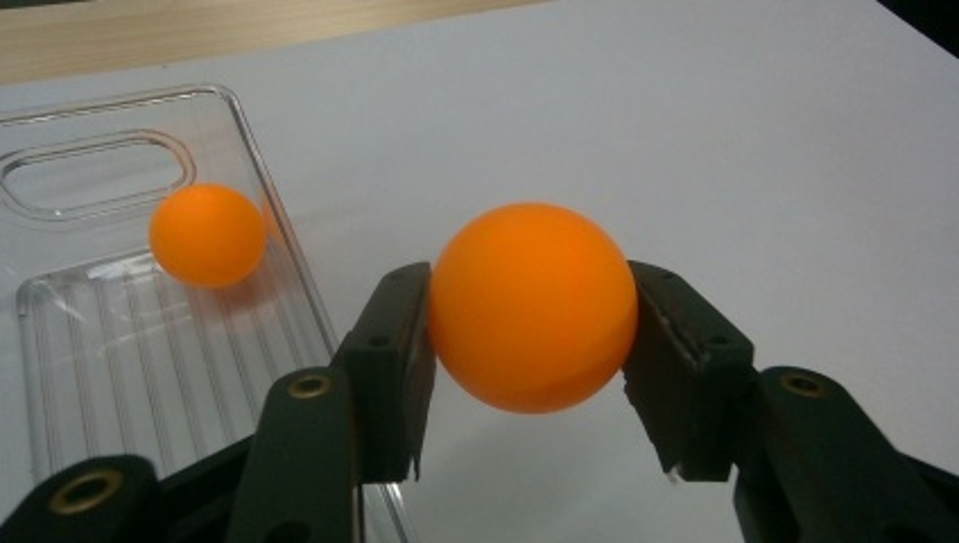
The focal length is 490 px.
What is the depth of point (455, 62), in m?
0.304
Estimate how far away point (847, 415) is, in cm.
6.0
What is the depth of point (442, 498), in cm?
17.9
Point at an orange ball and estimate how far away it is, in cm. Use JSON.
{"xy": [209, 231], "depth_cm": 17.7}
